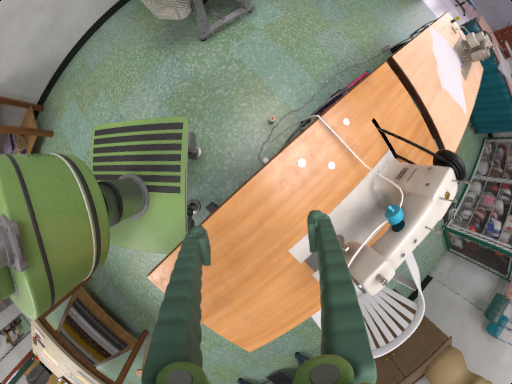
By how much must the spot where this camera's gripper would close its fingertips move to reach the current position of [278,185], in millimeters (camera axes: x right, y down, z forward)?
(55, -68, 256)

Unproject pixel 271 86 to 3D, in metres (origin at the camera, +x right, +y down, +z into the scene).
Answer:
(0.104, -0.711, 1.161)

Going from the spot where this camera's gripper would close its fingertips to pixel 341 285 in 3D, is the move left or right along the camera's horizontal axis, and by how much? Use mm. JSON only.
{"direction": "right", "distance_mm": 42}

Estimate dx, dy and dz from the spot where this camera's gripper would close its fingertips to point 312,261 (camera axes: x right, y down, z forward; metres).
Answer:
(0.161, 0.150, 0.288)

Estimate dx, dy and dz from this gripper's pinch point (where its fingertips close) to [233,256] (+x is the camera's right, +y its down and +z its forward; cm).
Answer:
(-6.4, 12.5, 27.6)

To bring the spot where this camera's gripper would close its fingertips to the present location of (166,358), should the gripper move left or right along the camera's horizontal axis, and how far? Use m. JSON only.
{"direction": "left", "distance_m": 0.037}

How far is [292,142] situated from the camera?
47.2cm

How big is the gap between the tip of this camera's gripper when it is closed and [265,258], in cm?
31.2

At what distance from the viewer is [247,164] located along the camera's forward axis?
1225mm

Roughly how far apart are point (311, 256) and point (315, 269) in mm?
49

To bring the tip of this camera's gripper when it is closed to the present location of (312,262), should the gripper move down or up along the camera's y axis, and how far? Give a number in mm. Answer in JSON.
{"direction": "down", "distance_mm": 153}

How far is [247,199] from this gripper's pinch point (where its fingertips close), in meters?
0.260

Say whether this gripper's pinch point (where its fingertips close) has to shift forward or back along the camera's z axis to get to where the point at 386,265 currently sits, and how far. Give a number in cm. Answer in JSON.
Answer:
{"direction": "forward", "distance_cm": 6.7}

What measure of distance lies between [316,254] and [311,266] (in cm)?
4.0

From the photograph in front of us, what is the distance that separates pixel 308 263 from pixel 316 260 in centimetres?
2.5

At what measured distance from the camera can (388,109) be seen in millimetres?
469

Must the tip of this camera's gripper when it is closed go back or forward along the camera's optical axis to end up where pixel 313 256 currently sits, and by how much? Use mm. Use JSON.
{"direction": "forward", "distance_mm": 286}

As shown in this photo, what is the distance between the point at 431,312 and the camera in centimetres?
110.6

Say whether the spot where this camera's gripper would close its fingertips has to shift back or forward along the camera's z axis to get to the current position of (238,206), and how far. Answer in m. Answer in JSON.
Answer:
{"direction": "forward", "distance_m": 0.259}

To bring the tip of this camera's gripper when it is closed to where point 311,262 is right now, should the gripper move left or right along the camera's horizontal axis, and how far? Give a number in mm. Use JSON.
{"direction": "right", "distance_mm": 158}
